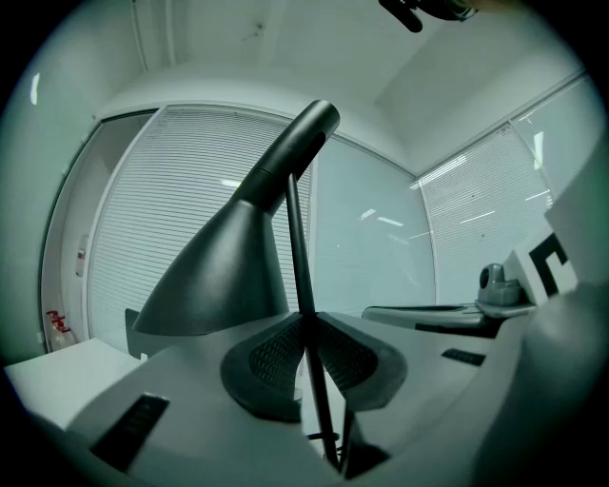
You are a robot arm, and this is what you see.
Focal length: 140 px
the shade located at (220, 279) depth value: 8.9cm
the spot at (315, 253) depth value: 73.1cm
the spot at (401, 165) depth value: 121.8cm
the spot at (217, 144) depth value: 67.2cm
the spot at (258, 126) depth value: 79.3cm
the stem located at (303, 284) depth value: 10.7cm
